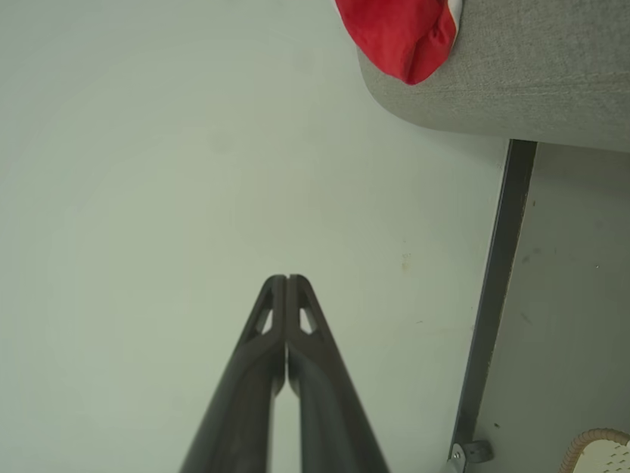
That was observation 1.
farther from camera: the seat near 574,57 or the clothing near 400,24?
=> the clothing
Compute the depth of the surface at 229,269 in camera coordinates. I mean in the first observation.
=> It's roughly 0.587 m from the lens.
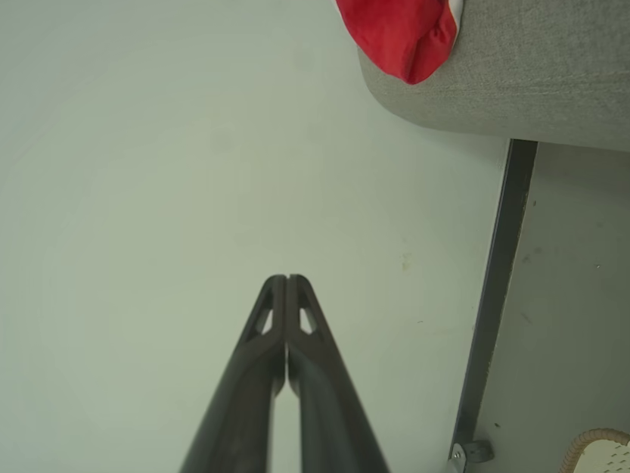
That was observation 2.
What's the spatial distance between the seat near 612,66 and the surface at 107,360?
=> Around 0.697 m.
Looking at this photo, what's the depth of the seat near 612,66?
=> Around 0.155 m.
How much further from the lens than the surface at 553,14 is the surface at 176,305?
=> Estimated 0.422 m.
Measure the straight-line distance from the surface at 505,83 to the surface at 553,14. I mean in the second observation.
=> I get 0.051 m.
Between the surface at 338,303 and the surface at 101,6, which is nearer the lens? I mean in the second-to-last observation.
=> The surface at 101,6 is nearer the lens.
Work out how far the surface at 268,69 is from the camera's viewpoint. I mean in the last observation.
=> Around 0.505 m.
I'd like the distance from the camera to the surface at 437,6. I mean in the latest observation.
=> Roughly 0.220 m from the viewpoint.
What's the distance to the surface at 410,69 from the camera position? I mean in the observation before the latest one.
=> The camera is 0.252 m from the surface at 410,69.
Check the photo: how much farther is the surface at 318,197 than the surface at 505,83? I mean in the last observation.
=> The gap is 0.359 m.
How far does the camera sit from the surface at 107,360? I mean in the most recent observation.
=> 0.593 m, roughly.
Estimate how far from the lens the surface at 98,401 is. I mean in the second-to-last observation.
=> I'd say 0.611 m.
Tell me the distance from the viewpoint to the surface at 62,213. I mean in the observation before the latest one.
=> Its depth is about 0.510 m.
